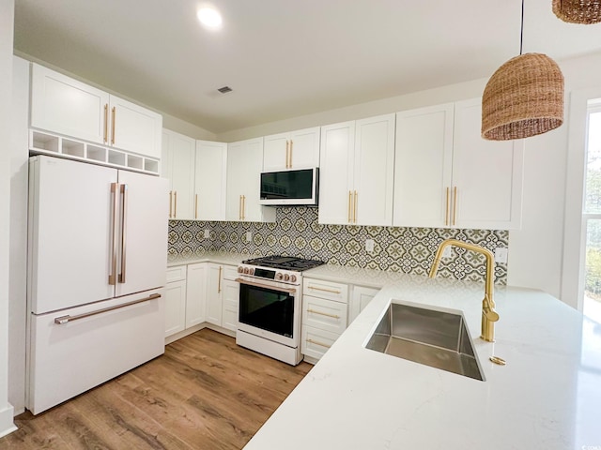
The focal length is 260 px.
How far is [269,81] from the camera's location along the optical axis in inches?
94.6

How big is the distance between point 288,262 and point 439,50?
2.28 meters

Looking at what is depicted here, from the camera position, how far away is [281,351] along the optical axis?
8.34 feet

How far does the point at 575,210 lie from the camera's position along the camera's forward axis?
199cm

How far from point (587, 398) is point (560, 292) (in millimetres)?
1822

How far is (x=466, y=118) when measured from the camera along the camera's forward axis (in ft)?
6.69

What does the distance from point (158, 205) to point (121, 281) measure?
725 millimetres

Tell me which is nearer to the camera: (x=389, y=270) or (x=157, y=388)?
(x=157, y=388)

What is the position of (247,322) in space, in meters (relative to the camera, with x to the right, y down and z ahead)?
(-0.57, 1.05, 2.76)

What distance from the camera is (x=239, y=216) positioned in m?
3.24

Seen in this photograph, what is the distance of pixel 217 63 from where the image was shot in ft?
7.00

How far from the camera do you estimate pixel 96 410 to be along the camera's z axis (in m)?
1.83

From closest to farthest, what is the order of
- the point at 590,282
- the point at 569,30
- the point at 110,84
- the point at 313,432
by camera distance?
the point at 313,432 → the point at 569,30 → the point at 590,282 → the point at 110,84

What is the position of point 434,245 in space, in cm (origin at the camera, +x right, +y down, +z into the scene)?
(127, 19, 244)

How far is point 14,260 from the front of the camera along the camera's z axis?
1693 millimetres

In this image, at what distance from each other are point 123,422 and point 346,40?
3.05 metres

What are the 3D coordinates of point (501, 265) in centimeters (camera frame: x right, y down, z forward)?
(172, 35, 220)

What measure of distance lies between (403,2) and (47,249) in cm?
275

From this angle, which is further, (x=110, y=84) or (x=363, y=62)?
(x=110, y=84)

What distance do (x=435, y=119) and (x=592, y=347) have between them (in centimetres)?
178

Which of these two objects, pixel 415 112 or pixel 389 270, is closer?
pixel 415 112

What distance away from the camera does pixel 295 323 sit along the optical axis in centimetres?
247

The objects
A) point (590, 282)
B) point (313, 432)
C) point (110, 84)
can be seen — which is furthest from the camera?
point (110, 84)
